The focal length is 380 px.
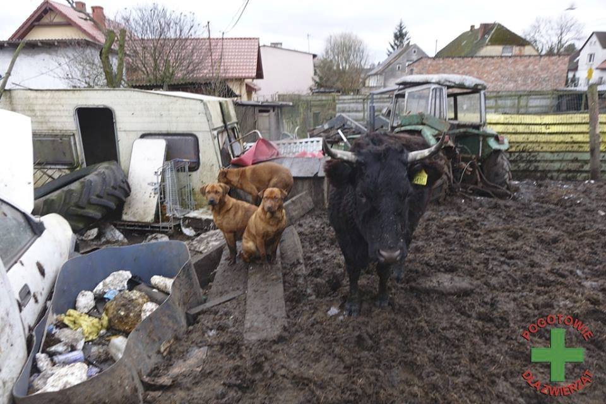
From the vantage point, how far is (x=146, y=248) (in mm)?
4145

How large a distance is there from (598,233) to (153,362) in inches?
240

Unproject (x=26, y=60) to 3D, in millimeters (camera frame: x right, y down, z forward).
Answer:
(-13544, -6919, 18625)

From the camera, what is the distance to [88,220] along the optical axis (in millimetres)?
6238

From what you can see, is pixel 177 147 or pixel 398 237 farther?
pixel 177 147

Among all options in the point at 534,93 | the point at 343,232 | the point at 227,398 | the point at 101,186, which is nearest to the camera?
the point at 227,398

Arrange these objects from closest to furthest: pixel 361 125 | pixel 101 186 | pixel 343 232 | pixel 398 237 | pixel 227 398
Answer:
pixel 227 398 < pixel 398 237 < pixel 343 232 < pixel 101 186 < pixel 361 125

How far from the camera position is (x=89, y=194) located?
620 centimetres

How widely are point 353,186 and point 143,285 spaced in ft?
7.72

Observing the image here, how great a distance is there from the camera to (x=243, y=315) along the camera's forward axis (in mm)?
3670

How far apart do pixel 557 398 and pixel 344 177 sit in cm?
223

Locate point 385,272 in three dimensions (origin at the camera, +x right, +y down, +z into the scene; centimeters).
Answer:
(77, 66, 357)

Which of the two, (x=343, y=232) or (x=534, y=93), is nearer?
(x=343, y=232)

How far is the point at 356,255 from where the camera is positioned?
11.9 ft

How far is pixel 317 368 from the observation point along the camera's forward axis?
112 inches

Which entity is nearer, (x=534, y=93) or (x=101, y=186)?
(x=101, y=186)

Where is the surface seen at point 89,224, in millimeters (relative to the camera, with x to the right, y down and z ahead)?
(-3552, 374, 6332)

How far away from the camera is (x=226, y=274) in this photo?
15.0 feet

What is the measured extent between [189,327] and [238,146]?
18.6ft

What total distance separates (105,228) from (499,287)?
21.5 feet

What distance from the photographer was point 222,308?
12.5 feet

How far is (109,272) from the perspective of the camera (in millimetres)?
3959

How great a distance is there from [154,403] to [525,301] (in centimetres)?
338
